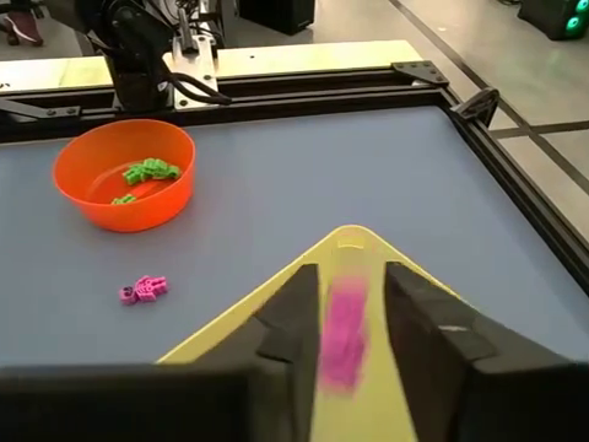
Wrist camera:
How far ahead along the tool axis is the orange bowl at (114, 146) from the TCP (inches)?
11.6
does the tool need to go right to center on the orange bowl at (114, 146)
No
